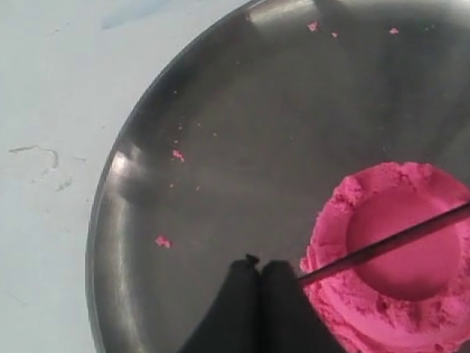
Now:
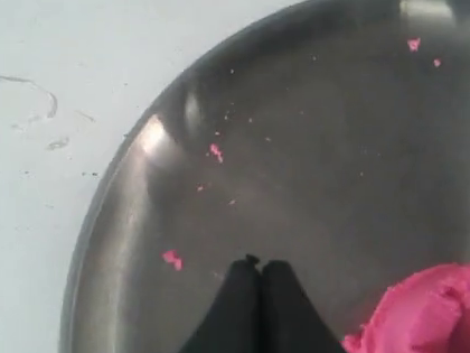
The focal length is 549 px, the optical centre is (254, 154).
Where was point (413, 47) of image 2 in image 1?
[312, 28]
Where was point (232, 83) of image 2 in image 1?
[176, 101]
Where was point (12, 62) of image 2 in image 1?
[21, 137]
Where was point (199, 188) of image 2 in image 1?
[171, 185]
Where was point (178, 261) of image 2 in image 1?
[167, 242]
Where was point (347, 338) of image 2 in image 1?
[302, 260]
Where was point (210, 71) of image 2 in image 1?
[157, 97]
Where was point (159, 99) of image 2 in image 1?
[121, 132]
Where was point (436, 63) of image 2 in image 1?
[334, 34]
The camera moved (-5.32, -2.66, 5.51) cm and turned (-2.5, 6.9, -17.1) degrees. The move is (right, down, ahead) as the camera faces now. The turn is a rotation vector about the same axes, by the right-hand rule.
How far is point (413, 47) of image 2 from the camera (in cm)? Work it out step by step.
In image 1: (312, 28)
Lens distortion: small
With the camera's turn undone = (312, 28) rotated by (2.5, -6.9, 17.1) degrees = (285, 17)
Parallax in x = 285 − 413 = -128 px
Pixels from centre = 285 − 254 = 31 px
Depth = (focal length × move right − pixels from centre × move ahead) ÷ parallax = (549 × (-5.32) − 31 × 5.51) ÷ (-128) = (-2920.68 − 170.81) ÷ (-128) = -3091.49 ÷ (-128) = 24.2 cm
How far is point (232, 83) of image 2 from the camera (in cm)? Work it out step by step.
In image 1: (176, 101)
Lens distortion: small
With the camera's turn undone = (176, 101) rotated by (2.5, -6.9, 17.1) degrees = (131, 44)
Parallax in x = 131 − 232 = -101 px
Pixels from centre = 131 − 254 = -123 px
Depth = (focal length × move right − pixels from centre × move ahead) ÷ parallax = (549 × (-5.32) − (-123) × 5.51) ÷ (-101) = (-2920.68 − (-677.73)) ÷ (-101) = -2242.95 ÷ (-101) = 22.2 cm
